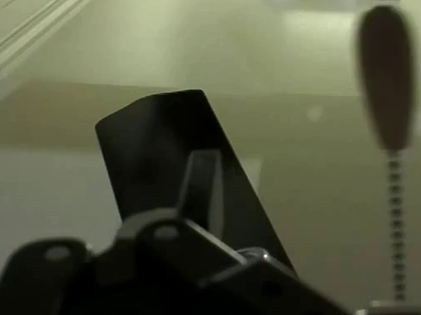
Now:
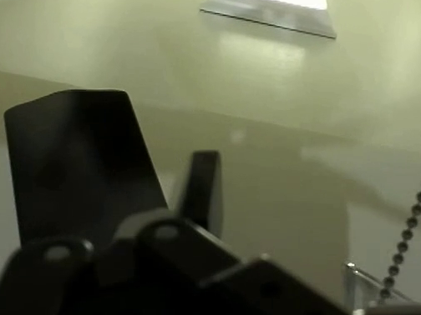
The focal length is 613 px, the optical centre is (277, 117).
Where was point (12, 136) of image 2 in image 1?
[104, 146]
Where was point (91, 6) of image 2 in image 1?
[157, 7]
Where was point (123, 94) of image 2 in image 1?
[199, 92]
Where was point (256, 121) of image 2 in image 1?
[331, 95]
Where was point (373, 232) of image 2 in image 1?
out of view
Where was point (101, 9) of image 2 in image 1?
[166, 9]
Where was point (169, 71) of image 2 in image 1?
[239, 59]
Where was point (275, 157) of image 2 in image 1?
[354, 129]
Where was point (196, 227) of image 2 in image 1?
on the gripper
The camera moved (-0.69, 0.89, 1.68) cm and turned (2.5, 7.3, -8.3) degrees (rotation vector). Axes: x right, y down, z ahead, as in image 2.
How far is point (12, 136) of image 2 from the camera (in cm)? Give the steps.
In image 1: (104, 146)
Lens distortion: small
With the camera's turn undone = (104, 146) rotated by (-2.5, -7.3, 8.3) degrees = (11, 142)
Parallax in y = 142 - 136 = 6 px, too small to triangulate
Depth ~ 71.7 cm
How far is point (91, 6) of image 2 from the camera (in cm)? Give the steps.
In image 1: (157, 7)
Lens distortion: small
With the camera's turn undone = (157, 7) rotated by (-2.5, -7.3, 8.3) degrees = (91, 9)
Parallax in y = 9 - 6 = 3 px, too small to triangulate
Depth ~ 212.5 cm
